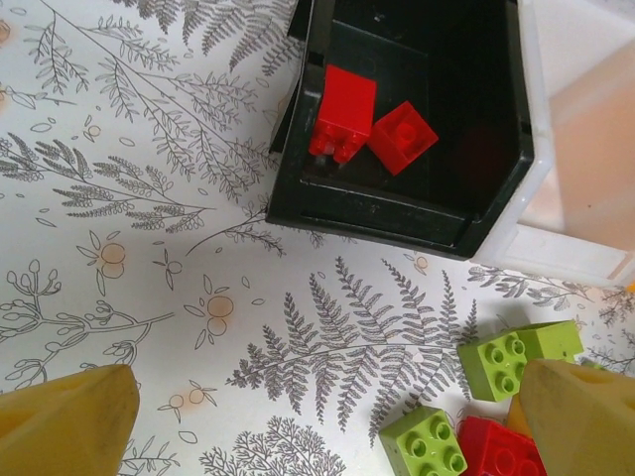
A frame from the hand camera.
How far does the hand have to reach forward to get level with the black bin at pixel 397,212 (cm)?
11.5cm
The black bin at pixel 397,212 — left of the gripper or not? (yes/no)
no
